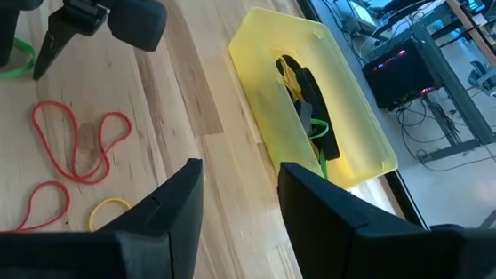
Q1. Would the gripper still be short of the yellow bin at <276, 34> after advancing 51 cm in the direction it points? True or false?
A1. False.

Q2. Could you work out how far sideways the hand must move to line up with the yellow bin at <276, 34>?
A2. Right by 0.078 m.

